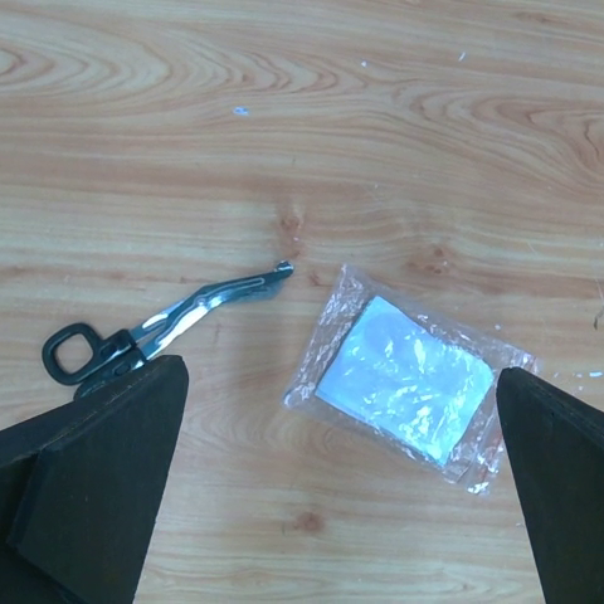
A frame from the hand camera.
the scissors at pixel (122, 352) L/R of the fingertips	left
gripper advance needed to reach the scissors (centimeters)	9.2
